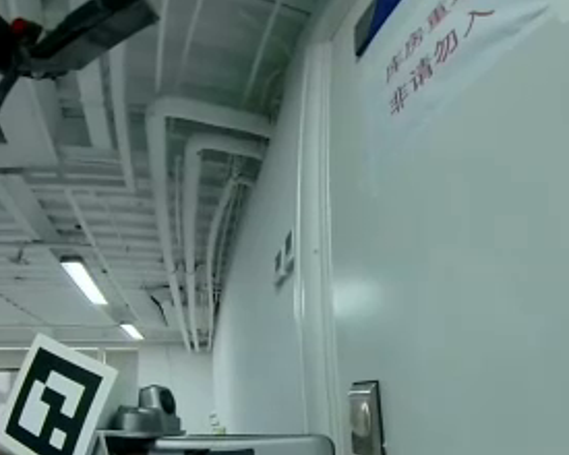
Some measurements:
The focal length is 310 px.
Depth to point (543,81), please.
192mm from the camera.

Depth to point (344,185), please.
542mm from the camera.

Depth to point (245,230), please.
1762mm from the camera.

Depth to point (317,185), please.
653mm from the camera.

